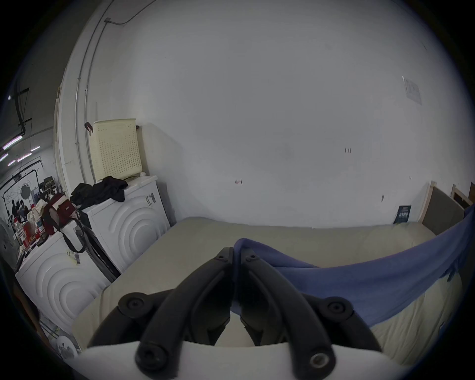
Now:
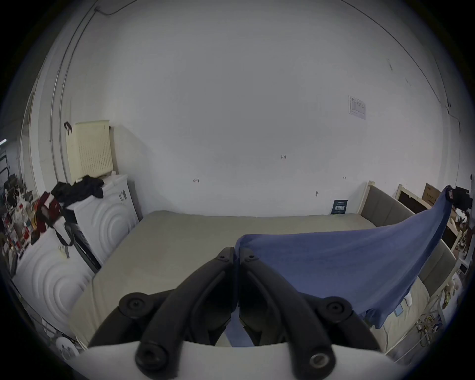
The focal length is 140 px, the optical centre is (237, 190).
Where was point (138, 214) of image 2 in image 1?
[170, 220]
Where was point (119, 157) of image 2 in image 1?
[149, 158]
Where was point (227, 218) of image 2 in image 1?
[276, 229]
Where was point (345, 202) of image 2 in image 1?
[409, 208]
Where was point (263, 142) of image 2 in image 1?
[322, 131]
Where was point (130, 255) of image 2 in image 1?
[150, 270]
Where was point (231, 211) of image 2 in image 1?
[282, 221]
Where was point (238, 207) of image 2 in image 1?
[290, 216]
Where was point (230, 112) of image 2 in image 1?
[277, 94]
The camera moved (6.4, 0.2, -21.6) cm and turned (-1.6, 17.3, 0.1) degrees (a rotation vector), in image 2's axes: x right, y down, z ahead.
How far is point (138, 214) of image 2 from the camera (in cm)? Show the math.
In image 1: (170, 220)
Lens distortion: too large to triangulate
Depth by eye ≈ 116.8 cm
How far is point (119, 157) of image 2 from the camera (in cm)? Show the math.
In image 1: (149, 158)
Lens distortion: too large to triangulate
Depth by eye ≈ 95.5 cm
